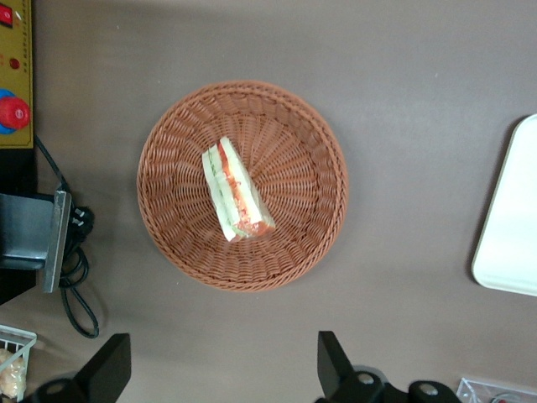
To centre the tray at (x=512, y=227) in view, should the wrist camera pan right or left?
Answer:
Right.
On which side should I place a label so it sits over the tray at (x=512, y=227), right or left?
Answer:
Right.
